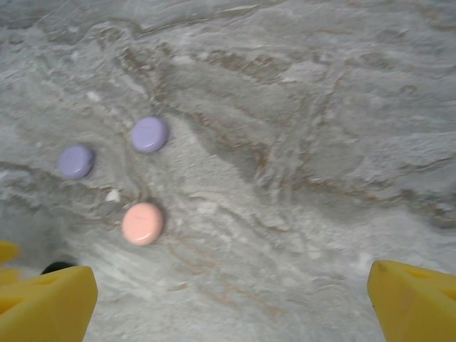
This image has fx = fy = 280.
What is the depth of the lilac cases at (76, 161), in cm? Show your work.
Physical size ≈ 4.7 cm
Edge pixels: (76, 145), (76, 179)
Size in the image = 179 - 145 = 34 px
Distance from the camera = focal length * physical size / size in the image = 280 * 4.7 / 34 = 38.7 cm
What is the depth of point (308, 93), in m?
0.34
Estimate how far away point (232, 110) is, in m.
0.36
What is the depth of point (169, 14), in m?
0.45
